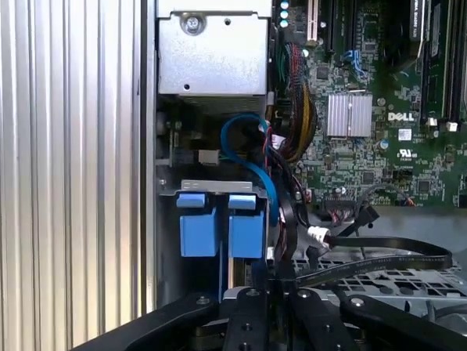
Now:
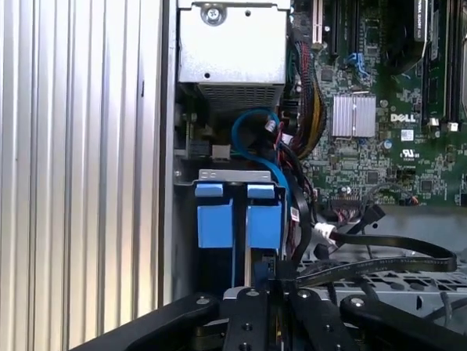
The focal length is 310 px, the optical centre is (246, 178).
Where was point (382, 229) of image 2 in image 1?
[377, 230]
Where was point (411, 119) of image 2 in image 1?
[410, 118]
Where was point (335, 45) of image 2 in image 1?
[331, 42]
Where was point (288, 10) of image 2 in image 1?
[268, 18]
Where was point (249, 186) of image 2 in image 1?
[230, 197]
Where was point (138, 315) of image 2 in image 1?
[137, 309]
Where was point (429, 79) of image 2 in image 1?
[428, 76]
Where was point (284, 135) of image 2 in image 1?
[275, 137]
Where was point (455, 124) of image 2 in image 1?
[454, 124]
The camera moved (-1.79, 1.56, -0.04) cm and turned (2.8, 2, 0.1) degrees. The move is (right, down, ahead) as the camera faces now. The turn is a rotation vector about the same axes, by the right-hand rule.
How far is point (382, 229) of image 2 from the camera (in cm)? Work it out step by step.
Same point in image 1: (377, 230)
Lens distortion: small
With the camera's turn undone = (377, 230) rotated by (-2.8, -2, -0.1) degrees = (366, 245)
Shift in x = 366 − 382 = -16 px
Pixels from centre = 366 − 246 = 120 px
Depth = (focal length × move right − pixels from centre × move ahead) ÷ shift = (310 × (-1.79) − 120 × (-0.04)) ÷ (-16) = (-554.9 − (-4.8)) ÷ (-16) = -550.1 ÷ (-16) = 34.4 cm
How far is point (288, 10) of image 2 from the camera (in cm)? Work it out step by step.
Same point in image 1: (268, 18)
Lens distortion: small
With the camera's turn undone = (268, 18) rotated by (-2.8, -2, -0.1) degrees = (256, 37)
Shift in x = 256 − 288 = -32 px
Pixels from centre = 256 − 246 = 10 px
Depth = (focal length × move right − pixels from centre × move ahead) ÷ shift = (310 × (-1.79) − 10 × (-0.04)) ÷ (-32) = (-554.9 − (-0.4)) ÷ (-32) = -554.5 ÷ (-32) = 17.3 cm
